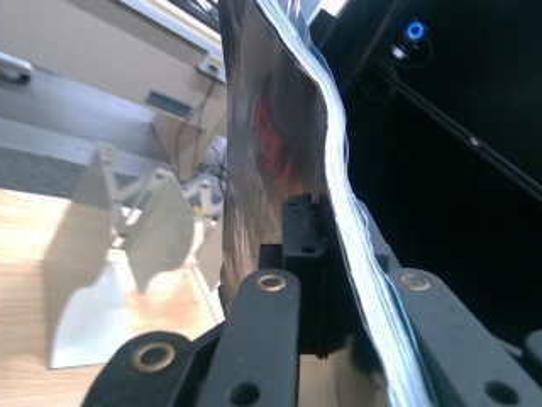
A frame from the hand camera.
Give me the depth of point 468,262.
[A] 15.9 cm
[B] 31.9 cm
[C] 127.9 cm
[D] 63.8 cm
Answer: C
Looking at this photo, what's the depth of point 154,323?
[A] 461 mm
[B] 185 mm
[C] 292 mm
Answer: A
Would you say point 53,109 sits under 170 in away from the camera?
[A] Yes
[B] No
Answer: A
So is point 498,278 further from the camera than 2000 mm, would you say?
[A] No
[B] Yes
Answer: A
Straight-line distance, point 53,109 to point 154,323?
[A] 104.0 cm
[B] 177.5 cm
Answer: B
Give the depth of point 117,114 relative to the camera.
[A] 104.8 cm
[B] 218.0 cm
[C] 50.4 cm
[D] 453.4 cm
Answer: B
